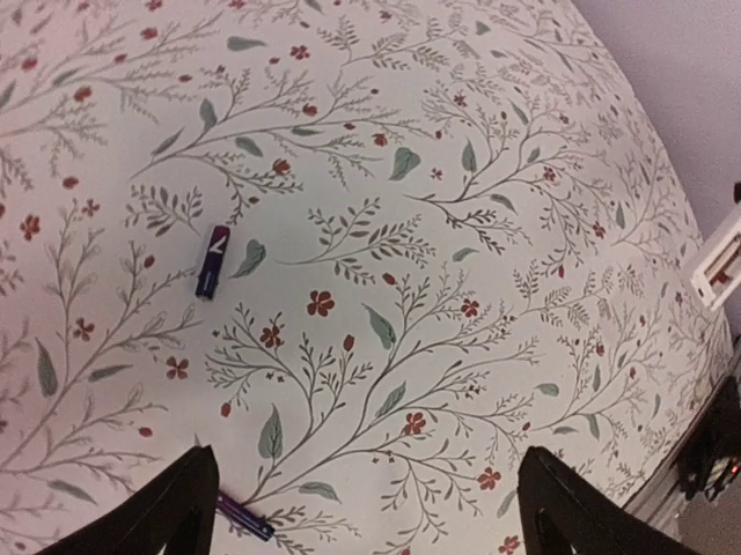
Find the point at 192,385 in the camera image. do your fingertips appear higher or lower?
lower
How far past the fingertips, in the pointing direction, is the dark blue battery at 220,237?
144 millimetres
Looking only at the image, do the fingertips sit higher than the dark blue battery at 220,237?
no
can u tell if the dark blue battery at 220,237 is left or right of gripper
left
